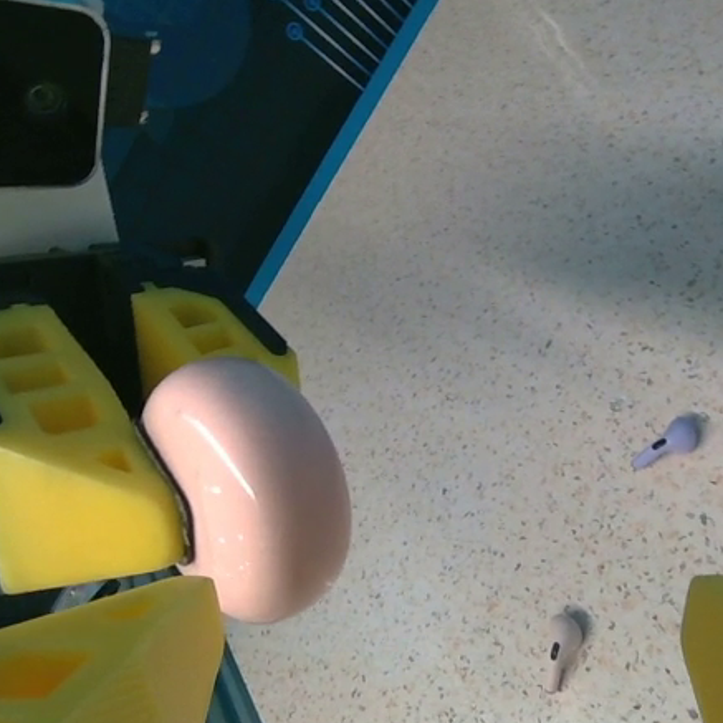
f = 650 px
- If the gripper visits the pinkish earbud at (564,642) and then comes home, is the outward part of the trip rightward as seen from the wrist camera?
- yes
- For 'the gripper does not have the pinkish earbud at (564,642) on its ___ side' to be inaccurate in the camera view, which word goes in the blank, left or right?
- right
